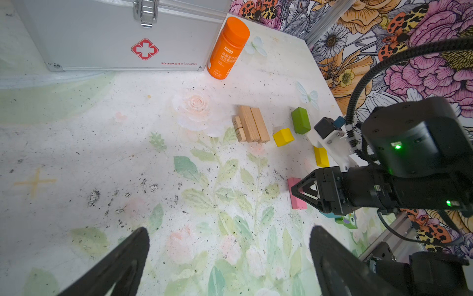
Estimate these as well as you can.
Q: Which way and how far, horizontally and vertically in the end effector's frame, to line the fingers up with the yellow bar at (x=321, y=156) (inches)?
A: 9.5 in to the right, then 5.4 in down
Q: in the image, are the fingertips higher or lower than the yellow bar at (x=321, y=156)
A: lower
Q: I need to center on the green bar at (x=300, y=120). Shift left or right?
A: right
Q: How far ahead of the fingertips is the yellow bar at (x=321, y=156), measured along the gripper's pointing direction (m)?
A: 0.311 m
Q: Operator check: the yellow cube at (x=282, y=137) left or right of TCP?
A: right
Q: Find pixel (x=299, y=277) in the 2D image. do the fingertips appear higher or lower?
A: higher
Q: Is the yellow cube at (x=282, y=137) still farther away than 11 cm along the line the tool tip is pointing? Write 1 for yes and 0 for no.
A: 1
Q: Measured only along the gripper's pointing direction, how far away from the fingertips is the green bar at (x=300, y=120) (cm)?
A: 35.2 cm
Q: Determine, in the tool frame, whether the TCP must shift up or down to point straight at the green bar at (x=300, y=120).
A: down
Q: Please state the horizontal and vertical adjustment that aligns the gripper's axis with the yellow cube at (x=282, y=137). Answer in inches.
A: 4.9 in to the right, then 2.9 in down
